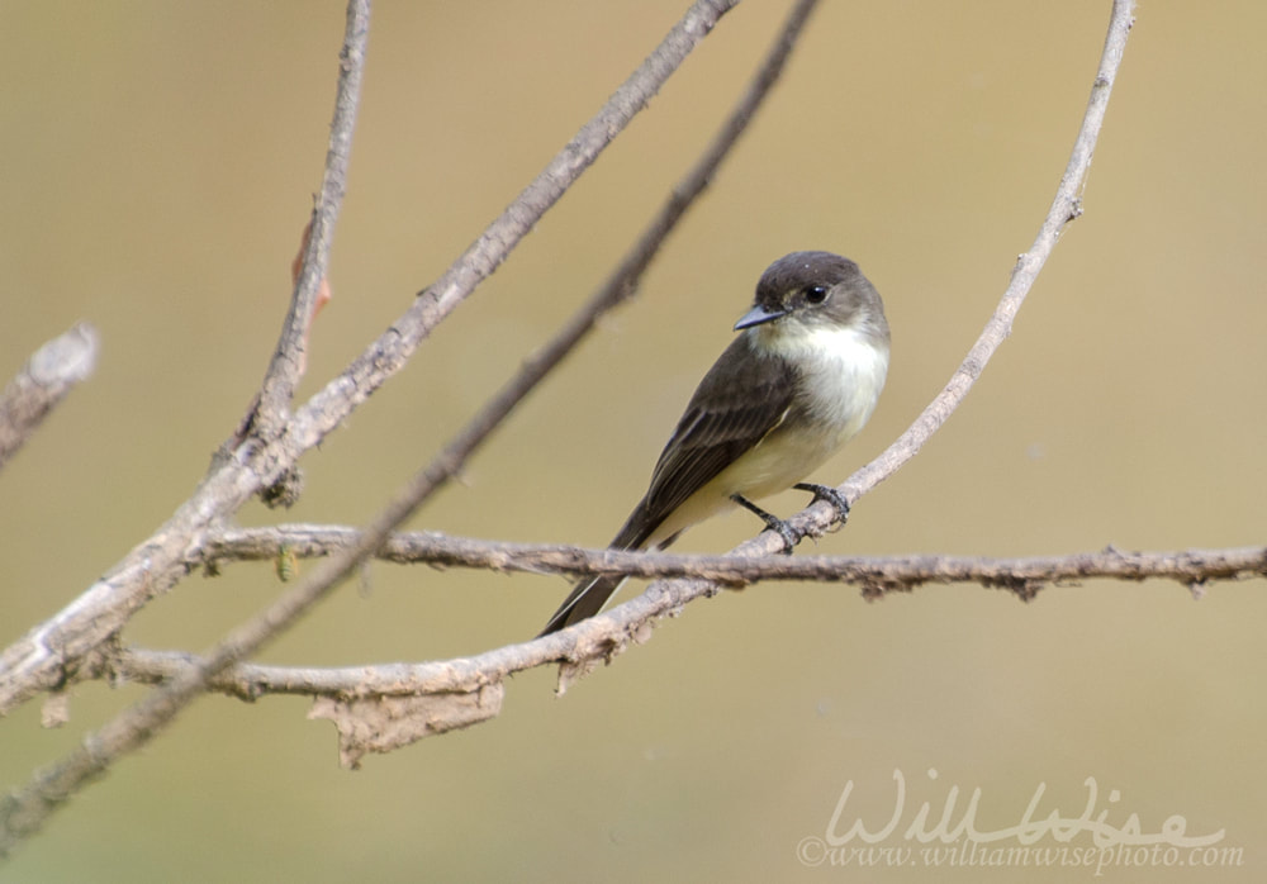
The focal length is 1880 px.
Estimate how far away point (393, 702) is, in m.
0.339
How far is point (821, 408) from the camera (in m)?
0.556
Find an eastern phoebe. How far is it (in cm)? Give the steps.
Position in the image: (762, 408)
Edges: (549, 632), (868, 283)
Apparent span = sqrt((868 - 549)^2 + (632 - 283)^2) = 473 px
Physical span: about 14.2 cm
Depth = focal length * physical span / apparent span = 1880 * 14.2 / 473 = 56.4 cm
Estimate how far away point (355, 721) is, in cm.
33.8
